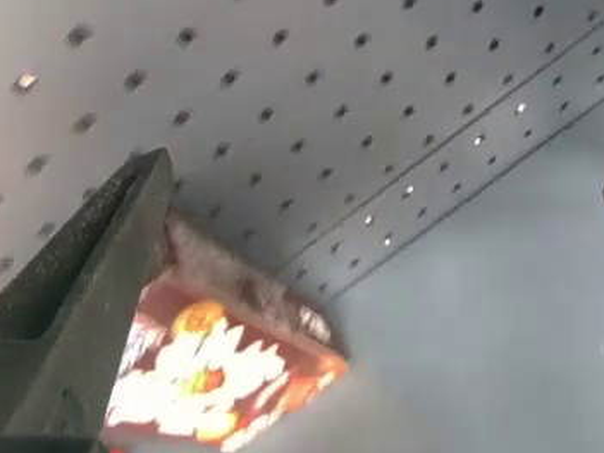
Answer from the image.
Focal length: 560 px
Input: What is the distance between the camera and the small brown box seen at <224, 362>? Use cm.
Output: 26.5
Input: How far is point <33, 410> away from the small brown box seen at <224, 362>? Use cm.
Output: 19.5
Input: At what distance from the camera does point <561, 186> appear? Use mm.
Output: 303
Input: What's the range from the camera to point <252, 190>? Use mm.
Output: 265
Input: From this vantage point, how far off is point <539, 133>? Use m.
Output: 0.311
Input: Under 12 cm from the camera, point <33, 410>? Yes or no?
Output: yes
